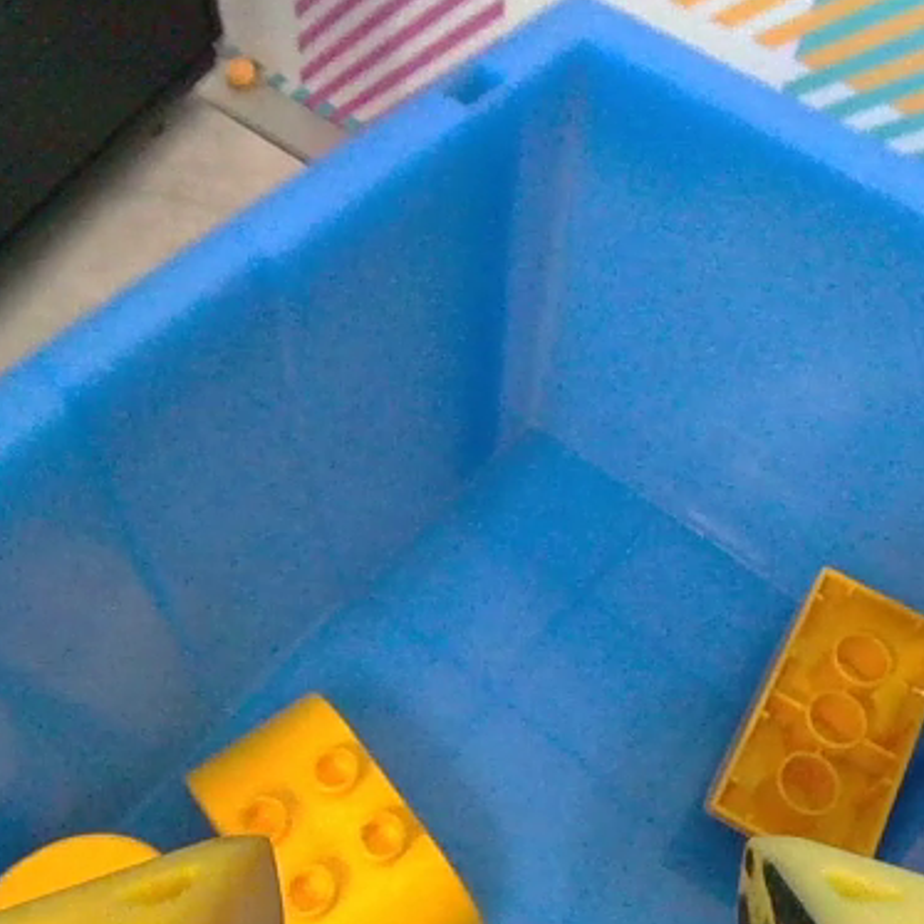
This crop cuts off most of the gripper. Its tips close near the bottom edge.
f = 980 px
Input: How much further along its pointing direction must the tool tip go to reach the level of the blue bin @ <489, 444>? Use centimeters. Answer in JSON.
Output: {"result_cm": 15.5}
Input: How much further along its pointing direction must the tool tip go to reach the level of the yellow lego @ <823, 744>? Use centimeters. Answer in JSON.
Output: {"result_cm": 9.1}
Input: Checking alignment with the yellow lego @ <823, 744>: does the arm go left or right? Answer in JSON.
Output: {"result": "right"}
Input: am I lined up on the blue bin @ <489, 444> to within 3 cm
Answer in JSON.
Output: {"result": true}
